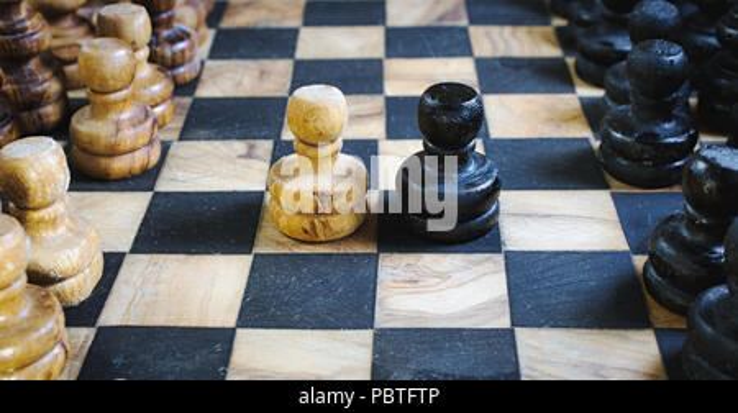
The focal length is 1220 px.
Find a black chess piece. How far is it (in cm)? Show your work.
Location: (437, 163)
Opposite edges: (448, 84), (451, 241)
Span in pixels = √((451 - 448)² + (241 - 84)²) = 157 px
Physical span ≈ 4.5 cm
Distance from the camera = focal length · physical span / span in pixels = 1220 · 4.5 / 157 = 35.0 cm
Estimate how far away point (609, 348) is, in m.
0.32
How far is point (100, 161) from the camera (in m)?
0.38
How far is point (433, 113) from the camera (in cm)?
33.9
